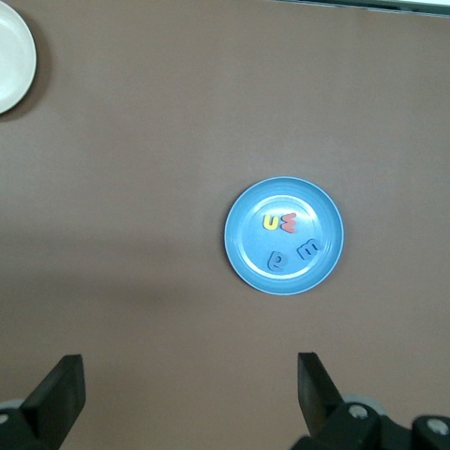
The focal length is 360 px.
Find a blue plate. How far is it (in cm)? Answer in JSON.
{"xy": [283, 232], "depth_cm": 61.9}
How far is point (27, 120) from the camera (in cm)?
62.3
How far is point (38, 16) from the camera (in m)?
0.612
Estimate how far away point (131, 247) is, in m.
0.631
